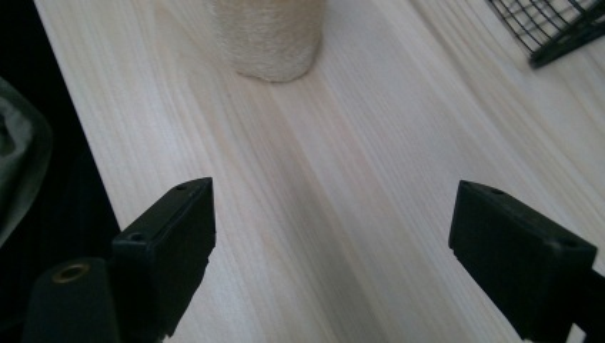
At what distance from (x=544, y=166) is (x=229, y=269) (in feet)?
0.571

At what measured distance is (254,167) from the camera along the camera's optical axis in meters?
0.171

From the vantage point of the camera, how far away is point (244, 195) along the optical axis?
6.62 inches

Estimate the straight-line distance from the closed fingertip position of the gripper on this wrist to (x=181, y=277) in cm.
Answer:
5.6

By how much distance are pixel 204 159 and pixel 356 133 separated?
85 mm

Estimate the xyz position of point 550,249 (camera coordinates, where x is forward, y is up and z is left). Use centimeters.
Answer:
(6.3, -1.6, -5.1)

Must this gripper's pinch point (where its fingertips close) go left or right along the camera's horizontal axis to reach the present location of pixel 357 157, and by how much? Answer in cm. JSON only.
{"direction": "right", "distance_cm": 2.1}

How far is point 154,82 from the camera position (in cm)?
18.4

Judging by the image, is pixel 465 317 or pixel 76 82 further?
pixel 76 82

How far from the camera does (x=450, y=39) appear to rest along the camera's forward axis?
178 millimetres

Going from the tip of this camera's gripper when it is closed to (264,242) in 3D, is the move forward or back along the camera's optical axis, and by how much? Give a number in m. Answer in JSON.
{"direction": "forward", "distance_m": 0.050}

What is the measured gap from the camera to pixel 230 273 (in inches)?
6.32

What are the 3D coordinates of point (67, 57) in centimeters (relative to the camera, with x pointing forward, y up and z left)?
(19.1, 7.0, 14.5)

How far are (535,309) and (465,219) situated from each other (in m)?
0.029

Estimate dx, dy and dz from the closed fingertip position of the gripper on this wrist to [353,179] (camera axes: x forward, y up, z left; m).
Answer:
(0.054, 0.002, -0.019)

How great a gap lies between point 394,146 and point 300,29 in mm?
77

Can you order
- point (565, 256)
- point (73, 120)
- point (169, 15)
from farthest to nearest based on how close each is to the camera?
1. point (73, 120)
2. point (169, 15)
3. point (565, 256)

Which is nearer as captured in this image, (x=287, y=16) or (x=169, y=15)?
(x=287, y=16)

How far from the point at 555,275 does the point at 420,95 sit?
0.128 m

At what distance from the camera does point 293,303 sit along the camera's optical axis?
0.512 ft

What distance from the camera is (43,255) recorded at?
0.860 feet

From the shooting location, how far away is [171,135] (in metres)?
0.177

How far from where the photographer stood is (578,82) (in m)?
0.169

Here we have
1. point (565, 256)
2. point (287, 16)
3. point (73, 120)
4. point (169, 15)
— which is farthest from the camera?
point (73, 120)

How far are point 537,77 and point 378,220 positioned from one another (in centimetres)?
12.0

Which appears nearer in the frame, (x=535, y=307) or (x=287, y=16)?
(x=535, y=307)

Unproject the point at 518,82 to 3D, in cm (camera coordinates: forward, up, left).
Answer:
(17.1, 4.9, -12.1)
